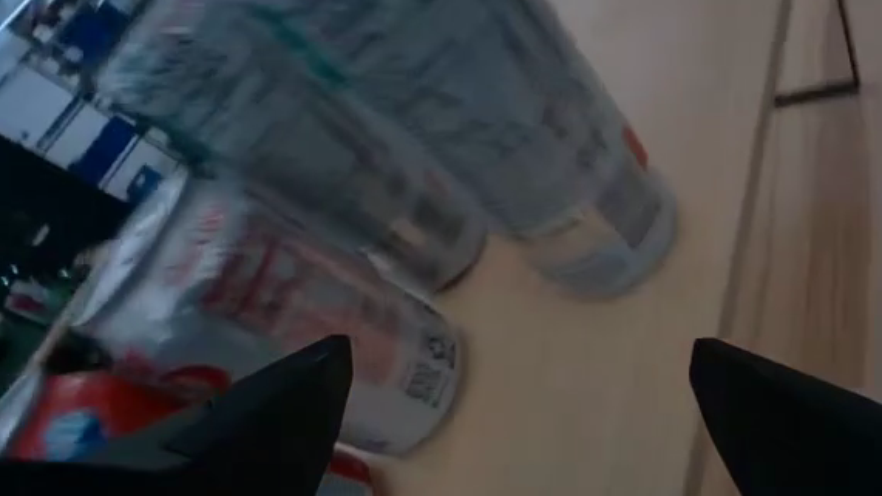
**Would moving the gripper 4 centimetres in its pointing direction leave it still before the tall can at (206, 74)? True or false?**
True

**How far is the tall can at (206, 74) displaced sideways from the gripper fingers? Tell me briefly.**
9.9 centimetres to the left or so.

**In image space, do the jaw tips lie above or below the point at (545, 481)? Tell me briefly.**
In the camera image, the jaw tips are above the point at (545, 481).

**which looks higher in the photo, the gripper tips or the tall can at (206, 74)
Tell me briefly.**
The tall can at (206, 74) is higher in the photo.

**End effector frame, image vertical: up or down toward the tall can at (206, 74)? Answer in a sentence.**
The gripper should go up.

